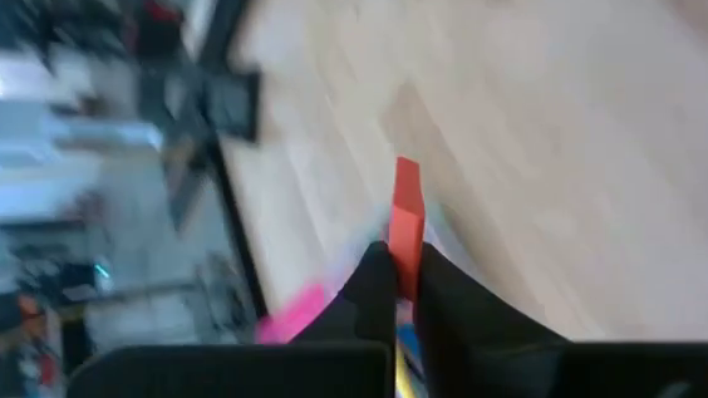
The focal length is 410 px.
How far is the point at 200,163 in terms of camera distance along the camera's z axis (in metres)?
0.644

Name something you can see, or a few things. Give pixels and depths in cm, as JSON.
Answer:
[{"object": "red eraser", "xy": [407, 219], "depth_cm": 9.5}]

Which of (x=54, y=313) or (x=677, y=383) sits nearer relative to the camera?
(x=677, y=383)

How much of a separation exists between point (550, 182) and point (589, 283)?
0.186 feet

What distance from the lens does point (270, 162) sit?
49.8 cm

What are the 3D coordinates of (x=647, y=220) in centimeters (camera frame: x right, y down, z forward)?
(13.9, 1.0, 18.7)

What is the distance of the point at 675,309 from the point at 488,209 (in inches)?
4.23

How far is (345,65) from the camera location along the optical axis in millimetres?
369

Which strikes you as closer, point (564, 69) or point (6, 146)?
point (564, 69)

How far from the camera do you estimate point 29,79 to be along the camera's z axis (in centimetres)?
348.9

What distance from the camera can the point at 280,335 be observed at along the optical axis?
0.432 meters

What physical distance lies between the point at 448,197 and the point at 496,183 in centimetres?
3.9

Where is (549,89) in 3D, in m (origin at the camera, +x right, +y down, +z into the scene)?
(0.109, -0.061, 0.221)

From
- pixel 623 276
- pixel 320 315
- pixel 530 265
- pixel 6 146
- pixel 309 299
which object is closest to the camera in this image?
pixel 320 315

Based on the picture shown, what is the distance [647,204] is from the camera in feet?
0.612

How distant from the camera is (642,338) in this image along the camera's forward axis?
0.191 m

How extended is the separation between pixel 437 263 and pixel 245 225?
503 millimetres

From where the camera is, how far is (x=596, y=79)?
0.660 ft
